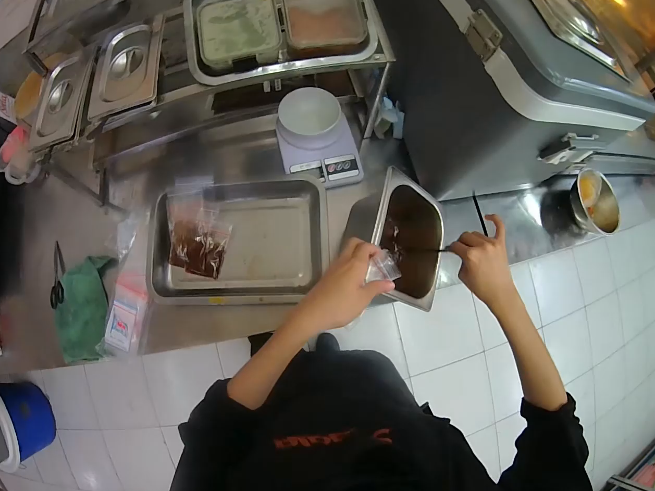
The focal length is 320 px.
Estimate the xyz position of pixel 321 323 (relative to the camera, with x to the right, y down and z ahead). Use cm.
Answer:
(-0.6, 7.9, 32.0)

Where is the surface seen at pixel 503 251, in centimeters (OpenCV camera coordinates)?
(23.2, 0.5, 37.7)

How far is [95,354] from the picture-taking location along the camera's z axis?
0.471m

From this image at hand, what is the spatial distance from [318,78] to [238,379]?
58.1 cm

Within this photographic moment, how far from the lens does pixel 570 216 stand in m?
0.643

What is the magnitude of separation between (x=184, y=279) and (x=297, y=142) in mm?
321

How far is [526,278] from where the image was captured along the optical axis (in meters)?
1.471

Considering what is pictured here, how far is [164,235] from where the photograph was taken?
20.32 inches

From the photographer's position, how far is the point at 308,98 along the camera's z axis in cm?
53.7

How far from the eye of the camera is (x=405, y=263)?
529 mm

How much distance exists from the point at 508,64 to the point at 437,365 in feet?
4.358

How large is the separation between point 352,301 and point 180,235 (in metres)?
0.355

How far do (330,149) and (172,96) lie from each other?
0.981 ft

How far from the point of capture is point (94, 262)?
0.513 meters

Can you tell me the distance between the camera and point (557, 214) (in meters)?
0.643

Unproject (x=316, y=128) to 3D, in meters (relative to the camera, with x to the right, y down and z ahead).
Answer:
(-0.022, -0.215, 0.559)

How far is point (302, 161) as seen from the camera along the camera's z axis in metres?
0.569
